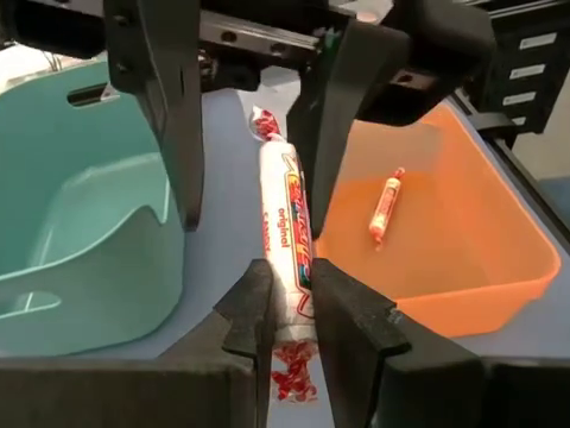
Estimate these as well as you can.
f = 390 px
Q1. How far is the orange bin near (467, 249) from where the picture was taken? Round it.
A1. 30 cm

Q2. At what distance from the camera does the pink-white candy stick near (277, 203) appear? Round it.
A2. 11 cm

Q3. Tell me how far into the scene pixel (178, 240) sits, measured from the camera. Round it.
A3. 31 cm

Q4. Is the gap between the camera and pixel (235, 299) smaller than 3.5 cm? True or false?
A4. False

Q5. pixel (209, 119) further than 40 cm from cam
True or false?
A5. True

